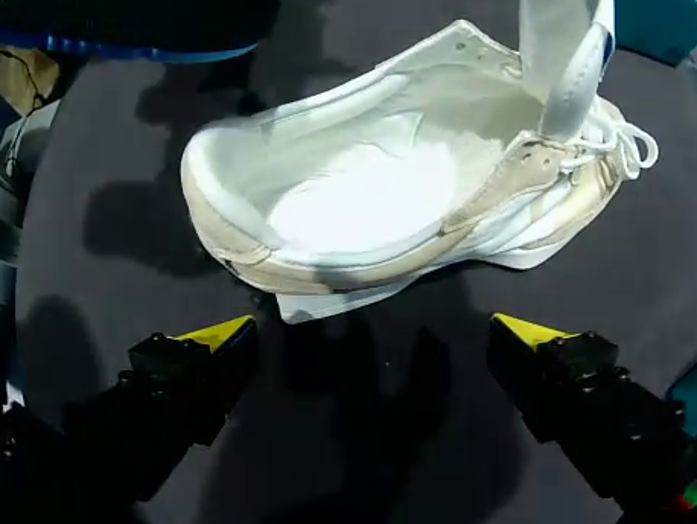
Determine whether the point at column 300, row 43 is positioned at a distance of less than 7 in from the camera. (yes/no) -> no
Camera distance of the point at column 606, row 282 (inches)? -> That's 7.5 in.
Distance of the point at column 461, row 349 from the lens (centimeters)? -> It's about 18.6 cm away.
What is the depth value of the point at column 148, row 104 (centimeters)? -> That's 22.7 cm.
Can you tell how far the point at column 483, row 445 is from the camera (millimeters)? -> 173 mm from the camera.
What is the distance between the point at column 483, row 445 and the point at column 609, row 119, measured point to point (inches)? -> 8.2 in or so.
